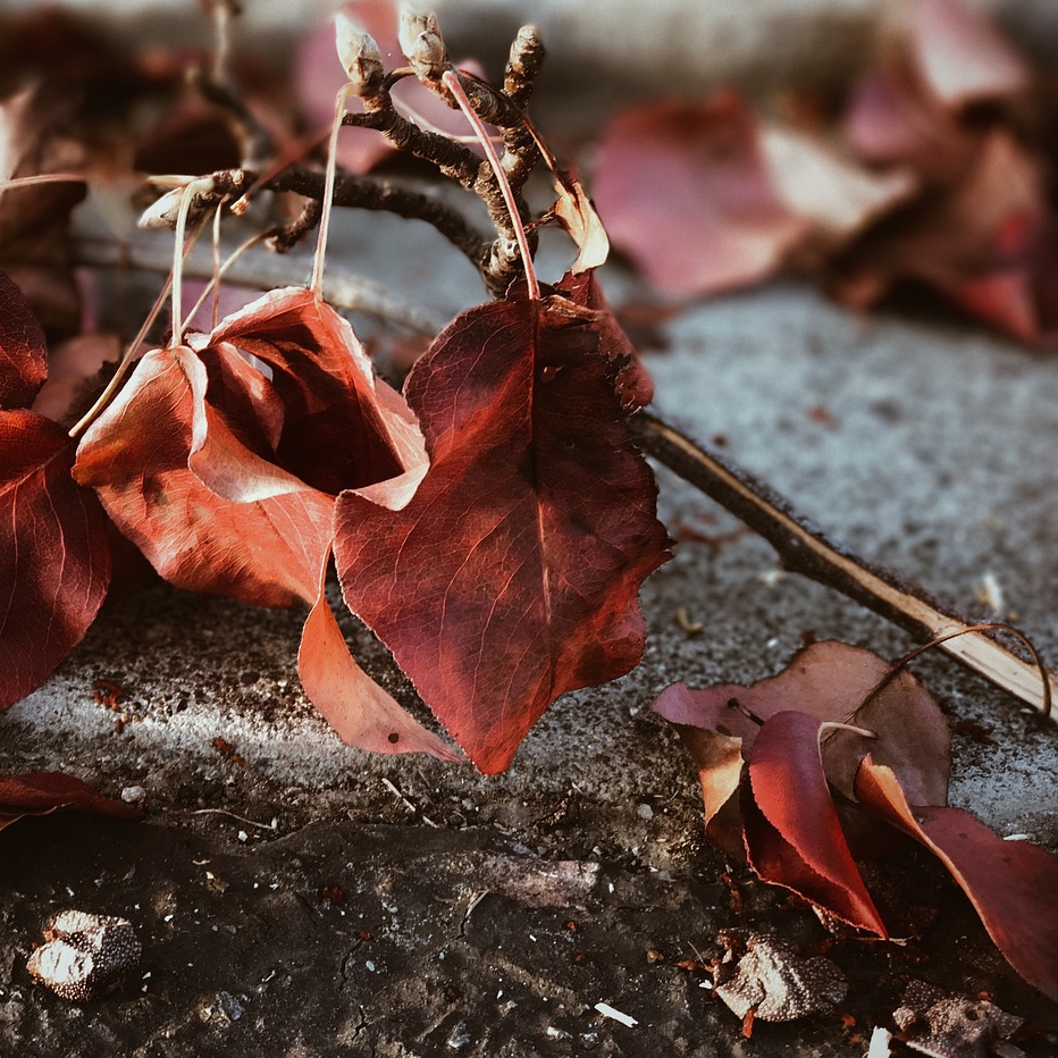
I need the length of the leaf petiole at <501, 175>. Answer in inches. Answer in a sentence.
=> A ruler laid along the leaf petiole at <501, 175> would read about 1.4 in.
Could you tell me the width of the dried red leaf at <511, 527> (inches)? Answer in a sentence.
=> For the dried red leaf at <511, 527>, the width is 2.0 in.
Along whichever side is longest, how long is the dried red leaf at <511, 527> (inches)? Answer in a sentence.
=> The estimate for the length of the dried red leaf at <511, 527> is 2.8 in.
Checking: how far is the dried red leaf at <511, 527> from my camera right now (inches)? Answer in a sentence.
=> By my estimate, the dried red leaf at <511, 527> is 12.0 in from the camera.
